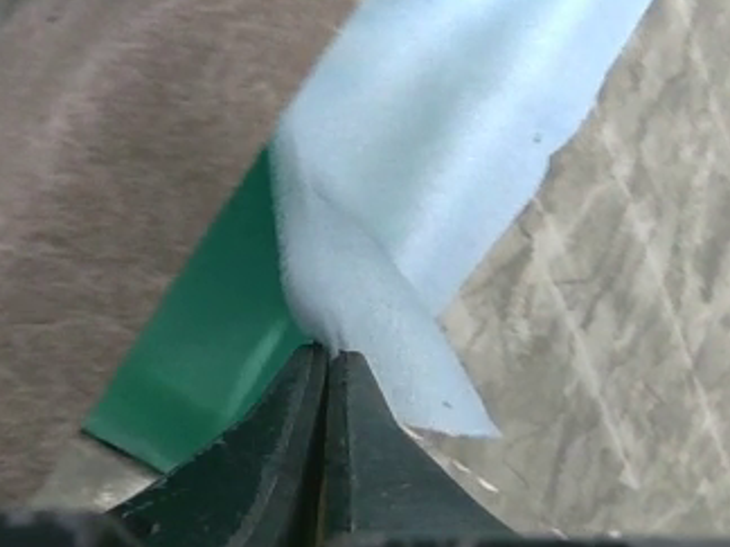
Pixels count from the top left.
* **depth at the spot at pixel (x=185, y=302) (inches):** 6
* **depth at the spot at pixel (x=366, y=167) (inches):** 7
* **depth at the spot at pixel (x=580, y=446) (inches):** 9
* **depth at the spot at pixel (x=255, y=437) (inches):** 4
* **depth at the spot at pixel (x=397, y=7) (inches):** 6
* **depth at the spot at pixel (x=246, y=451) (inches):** 4
